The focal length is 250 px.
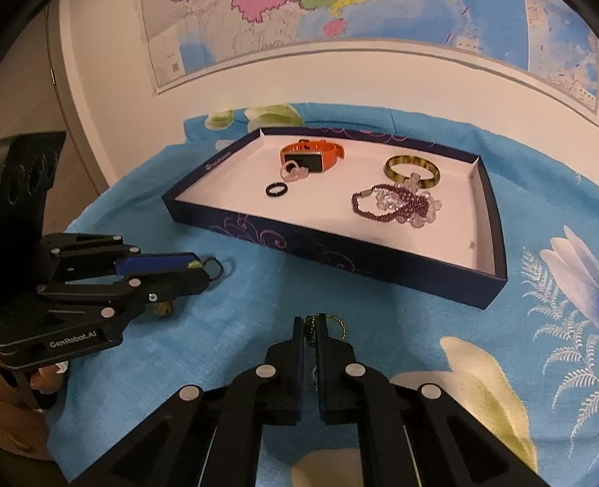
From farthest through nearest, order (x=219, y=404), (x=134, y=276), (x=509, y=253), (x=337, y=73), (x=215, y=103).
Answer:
(x=215, y=103)
(x=337, y=73)
(x=509, y=253)
(x=134, y=276)
(x=219, y=404)

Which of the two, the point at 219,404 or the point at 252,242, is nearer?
the point at 219,404

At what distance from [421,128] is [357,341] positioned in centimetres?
29.5

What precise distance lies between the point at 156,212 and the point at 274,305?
209mm

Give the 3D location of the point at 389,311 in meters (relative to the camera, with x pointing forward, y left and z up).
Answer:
(0.133, -0.053, -0.040)

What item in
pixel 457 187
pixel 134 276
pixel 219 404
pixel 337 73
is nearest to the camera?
pixel 219 404

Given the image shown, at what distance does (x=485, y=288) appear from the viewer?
0.356ft

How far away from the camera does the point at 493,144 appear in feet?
0.758

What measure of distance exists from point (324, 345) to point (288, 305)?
5.9 centimetres

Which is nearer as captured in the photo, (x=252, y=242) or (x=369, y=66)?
(x=252, y=242)

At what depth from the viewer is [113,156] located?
877mm

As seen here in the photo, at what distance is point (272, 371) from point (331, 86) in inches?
15.19

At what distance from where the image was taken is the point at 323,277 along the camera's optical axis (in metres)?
0.159

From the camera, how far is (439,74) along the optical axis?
0.230m

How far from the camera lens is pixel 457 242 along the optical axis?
0.163 m

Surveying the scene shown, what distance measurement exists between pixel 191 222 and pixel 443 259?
8.74 inches

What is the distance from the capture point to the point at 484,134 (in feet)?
0.775

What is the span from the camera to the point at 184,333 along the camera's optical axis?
142mm

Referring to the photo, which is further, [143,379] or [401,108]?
[401,108]

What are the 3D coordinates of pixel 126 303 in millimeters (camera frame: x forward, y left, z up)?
(99, 88, -28)

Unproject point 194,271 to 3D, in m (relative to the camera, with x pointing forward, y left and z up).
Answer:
(0.139, 0.064, -0.016)

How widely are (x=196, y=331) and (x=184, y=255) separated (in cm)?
5.2

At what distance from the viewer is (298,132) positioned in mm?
307
